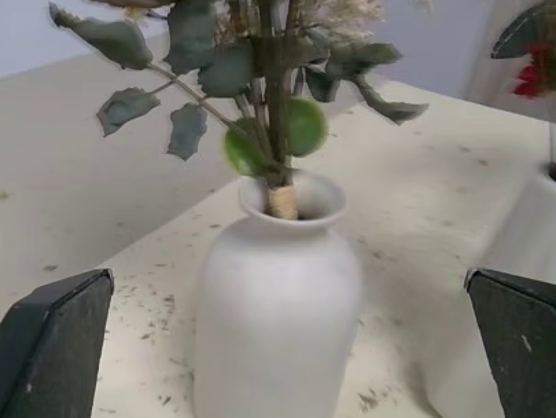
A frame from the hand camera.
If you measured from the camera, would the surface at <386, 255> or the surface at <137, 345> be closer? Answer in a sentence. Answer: Between the surface at <137, 345> and the surface at <386, 255>, the nearer to the camera turns out to be the surface at <137, 345>.
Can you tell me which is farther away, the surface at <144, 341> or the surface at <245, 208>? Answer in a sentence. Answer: Of the two, the surface at <144, 341> and the surface at <245, 208>, the farther is the surface at <144, 341>.
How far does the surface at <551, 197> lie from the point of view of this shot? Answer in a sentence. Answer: Looking through the camera, the surface at <551, 197> is about 23.9 cm away.
